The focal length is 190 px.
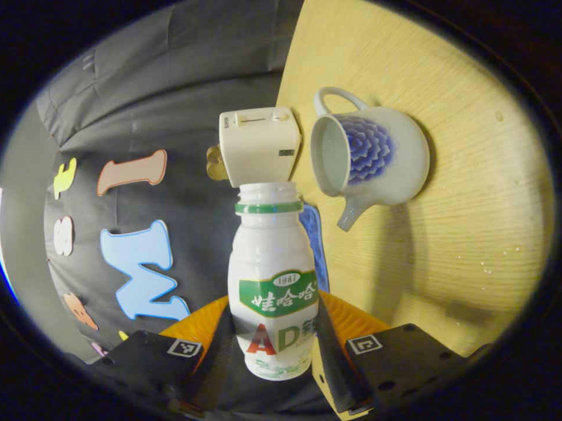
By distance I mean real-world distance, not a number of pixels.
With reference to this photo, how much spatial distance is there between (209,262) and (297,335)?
1.466ft

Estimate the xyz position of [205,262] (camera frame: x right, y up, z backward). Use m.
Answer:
(-0.211, -0.168, -0.476)

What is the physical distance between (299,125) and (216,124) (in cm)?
34.0

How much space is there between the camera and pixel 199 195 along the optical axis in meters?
0.512

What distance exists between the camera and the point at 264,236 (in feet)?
0.302

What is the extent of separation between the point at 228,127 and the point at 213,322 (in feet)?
1.173

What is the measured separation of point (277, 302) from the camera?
8.5cm

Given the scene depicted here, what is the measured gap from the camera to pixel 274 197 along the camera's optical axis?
0.306 ft

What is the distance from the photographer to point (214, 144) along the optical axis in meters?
0.545

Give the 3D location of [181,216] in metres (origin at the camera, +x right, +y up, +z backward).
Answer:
(-0.291, -0.020, -0.493)

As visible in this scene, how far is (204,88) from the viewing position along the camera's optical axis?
51.7 centimetres

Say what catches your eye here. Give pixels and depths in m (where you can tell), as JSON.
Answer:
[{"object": "wooden table", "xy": [456, 234]}, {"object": "water bottle", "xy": [272, 280]}, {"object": "teapot", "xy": [371, 161]}, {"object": "blue coaster", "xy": [312, 237]}, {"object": "white toaster", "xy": [259, 145], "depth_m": 0.329}]

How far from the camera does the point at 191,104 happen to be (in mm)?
532

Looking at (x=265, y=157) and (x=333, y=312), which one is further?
(x=265, y=157)

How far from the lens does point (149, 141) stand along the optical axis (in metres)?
0.521

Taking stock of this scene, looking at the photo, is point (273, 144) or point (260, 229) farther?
point (273, 144)

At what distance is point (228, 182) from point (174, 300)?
1.469ft

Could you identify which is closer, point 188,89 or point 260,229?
point 260,229
